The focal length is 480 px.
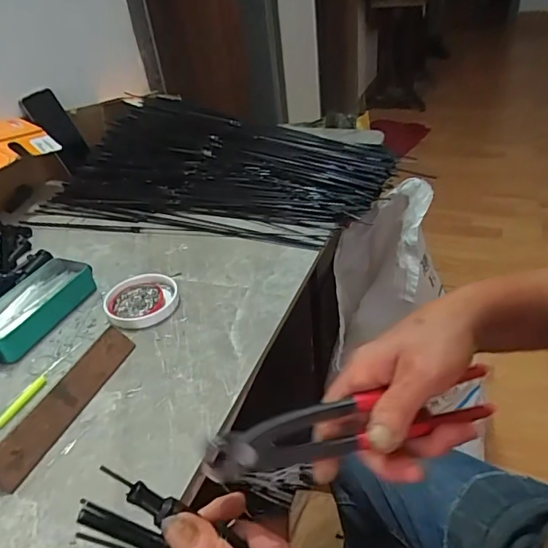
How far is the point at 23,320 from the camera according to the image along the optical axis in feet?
1.916

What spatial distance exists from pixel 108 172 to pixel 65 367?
17.90 inches

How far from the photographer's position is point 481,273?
2.075 meters

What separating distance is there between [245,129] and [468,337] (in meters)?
0.684

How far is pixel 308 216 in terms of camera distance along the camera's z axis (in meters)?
0.741

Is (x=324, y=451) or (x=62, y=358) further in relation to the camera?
(x=62, y=358)

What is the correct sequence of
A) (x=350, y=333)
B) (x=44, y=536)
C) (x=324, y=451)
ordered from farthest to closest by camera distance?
(x=350, y=333)
(x=44, y=536)
(x=324, y=451)

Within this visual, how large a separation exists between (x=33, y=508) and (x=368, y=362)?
1.005 feet

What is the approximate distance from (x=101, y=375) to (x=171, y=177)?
439 millimetres

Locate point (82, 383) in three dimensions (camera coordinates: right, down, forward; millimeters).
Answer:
(-195, 112, 486)

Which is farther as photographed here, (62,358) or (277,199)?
(277,199)

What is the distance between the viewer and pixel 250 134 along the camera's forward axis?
86.6 cm

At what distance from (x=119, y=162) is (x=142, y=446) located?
0.597 metres

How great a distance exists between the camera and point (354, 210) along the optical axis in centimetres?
72.4

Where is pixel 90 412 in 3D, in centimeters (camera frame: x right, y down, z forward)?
(-18.1, 13.7, 47.2)

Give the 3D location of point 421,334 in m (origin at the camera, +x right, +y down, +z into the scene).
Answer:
(0.096, 0.039, 0.309)

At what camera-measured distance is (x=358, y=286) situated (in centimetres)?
105.5

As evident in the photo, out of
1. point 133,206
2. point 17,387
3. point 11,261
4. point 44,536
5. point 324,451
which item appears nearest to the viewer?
point 324,451

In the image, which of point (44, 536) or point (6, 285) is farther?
point (6, 285)

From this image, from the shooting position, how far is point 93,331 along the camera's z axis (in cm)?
57.3

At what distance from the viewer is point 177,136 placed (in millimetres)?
874

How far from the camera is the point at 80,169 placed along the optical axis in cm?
89.8

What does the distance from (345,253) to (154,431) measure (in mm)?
612
